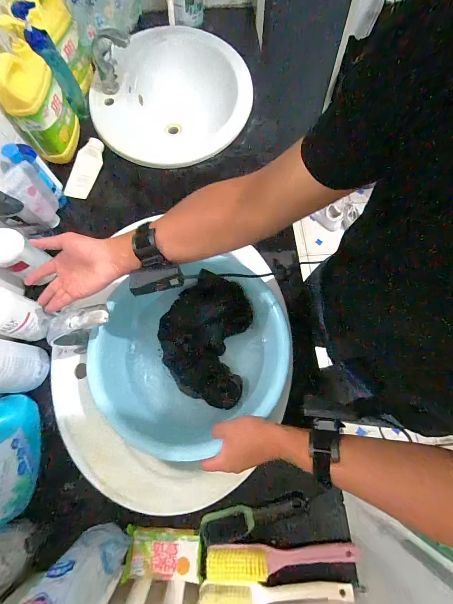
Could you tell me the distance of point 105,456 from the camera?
1.636 ft

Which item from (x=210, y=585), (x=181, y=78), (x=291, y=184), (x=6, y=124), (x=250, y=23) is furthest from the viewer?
(x=250, y=23)

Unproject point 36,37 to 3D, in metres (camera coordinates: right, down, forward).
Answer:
(-0.403, -0.565, 0.545)

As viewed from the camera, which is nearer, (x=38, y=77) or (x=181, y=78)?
(x=38, y=77)

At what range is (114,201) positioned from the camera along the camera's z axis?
0.686m

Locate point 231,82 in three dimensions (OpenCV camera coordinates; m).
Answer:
(0.016, -0.687, 0.816)

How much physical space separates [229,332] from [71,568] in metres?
0.386

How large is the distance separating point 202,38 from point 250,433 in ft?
3.453

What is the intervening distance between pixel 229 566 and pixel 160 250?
468 millimetres

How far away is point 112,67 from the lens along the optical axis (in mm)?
715

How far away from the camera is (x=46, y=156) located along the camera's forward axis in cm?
64.4

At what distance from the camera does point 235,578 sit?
0.453 meters

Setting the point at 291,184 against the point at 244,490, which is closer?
the point at 291,184

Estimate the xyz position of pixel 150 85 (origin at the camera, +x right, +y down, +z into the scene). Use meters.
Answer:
(-0.231, -0.660, 0.794)

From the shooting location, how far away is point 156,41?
808mm

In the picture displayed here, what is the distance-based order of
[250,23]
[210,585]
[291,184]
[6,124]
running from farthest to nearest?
[250,23], [6,124], [210,585], [291,184]

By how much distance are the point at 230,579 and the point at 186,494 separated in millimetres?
121

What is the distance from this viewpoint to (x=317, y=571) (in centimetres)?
47.9

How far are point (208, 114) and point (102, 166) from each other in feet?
1.462

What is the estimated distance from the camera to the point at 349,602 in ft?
1.490

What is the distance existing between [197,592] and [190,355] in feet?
1.119

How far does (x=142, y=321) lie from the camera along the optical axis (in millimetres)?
585
